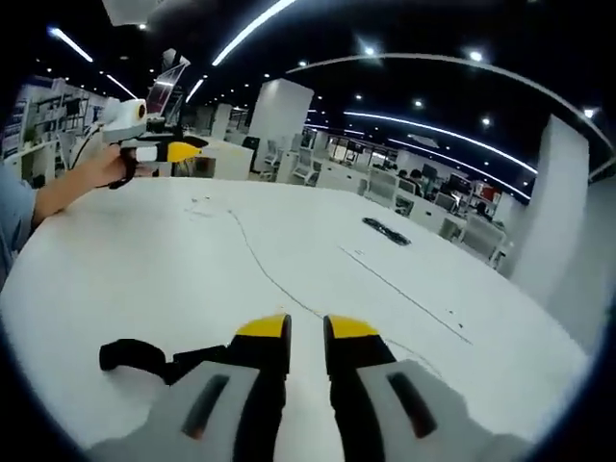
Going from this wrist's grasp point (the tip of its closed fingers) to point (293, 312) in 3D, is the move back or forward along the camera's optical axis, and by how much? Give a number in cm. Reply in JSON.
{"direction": "forward", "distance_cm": 7.7}

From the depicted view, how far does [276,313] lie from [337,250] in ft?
0.669

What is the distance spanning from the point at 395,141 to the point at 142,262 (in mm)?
5964

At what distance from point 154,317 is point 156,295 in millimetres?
30

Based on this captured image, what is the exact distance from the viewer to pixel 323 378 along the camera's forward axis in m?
0.138

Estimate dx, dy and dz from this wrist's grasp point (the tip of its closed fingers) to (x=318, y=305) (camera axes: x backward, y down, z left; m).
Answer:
(-0.099, 0.033, -0.002)

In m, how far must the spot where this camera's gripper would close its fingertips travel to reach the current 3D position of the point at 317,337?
0.074

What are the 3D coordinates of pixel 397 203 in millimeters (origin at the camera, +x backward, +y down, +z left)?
(-2356, -328, -1123)

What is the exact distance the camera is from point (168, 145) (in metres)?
0.225

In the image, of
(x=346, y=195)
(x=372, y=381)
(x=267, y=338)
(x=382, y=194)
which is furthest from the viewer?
(x=382, y=194)

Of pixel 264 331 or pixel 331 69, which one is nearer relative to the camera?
pixel 264 331

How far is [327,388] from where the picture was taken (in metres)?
0.129

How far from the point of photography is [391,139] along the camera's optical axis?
494.6cm

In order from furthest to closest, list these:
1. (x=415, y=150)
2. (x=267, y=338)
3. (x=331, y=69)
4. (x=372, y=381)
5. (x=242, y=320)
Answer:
(x=415, y=150), (x=331, y=69), (x=242, y=320), (x=267, y=338), (x=372, y=381)

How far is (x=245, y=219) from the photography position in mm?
392

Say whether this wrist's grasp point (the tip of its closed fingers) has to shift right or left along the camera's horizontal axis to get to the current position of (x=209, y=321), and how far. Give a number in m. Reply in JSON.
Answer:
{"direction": "left", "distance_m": 0.102}

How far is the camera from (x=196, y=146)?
0.843 ft

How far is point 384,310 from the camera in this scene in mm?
242

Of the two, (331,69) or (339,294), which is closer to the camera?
(339,294)

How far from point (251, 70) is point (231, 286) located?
5874mm

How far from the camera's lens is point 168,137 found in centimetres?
25.5

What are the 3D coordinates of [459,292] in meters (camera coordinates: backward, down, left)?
(-0.335, 0.135, -0.331)

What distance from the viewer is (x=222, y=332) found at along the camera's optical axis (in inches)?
6.09

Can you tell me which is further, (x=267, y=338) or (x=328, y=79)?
(x=328, y=79)

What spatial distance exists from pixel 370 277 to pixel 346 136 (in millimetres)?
5864

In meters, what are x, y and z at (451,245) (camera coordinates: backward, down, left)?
(-0.704, 0.068, -0.614)

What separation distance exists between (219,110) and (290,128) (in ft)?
7.295
